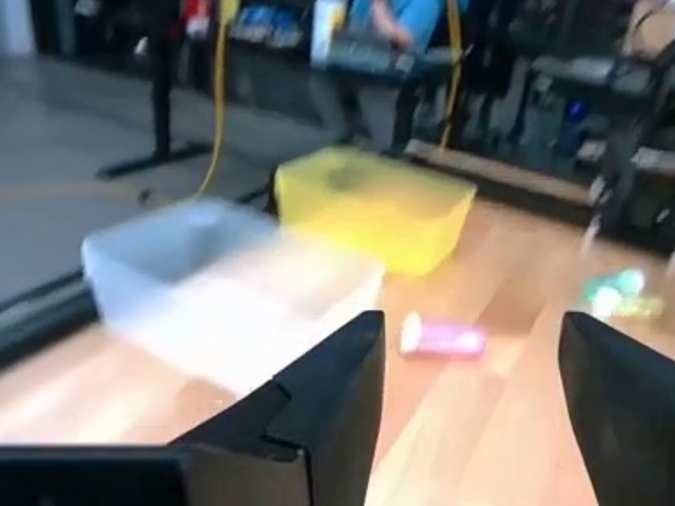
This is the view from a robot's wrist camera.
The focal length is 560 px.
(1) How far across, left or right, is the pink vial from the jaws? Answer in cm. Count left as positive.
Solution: 0.5
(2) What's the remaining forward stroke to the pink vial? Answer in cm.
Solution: 29.4
